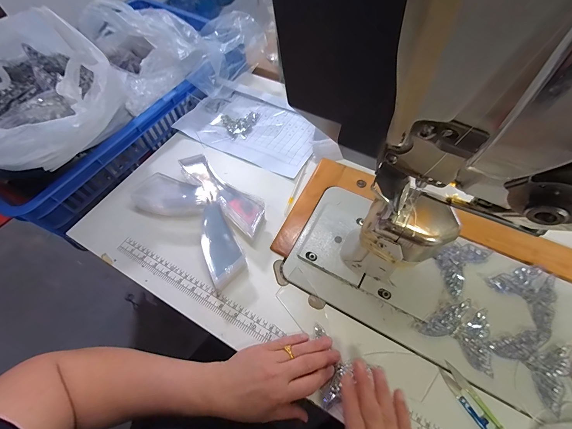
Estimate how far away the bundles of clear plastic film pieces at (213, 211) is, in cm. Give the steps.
Edges: (152, 174), (244, 269)
Physical size: about 21.5 cm
Apparent size = sqrt((244 - 152)^2 + (269 - 174)^2) = 132 px
Focal length: about 280 px
Distance from the camera = focal length * physical size / apparent size = 280 * 21.5 / 132 = 45.6 cm
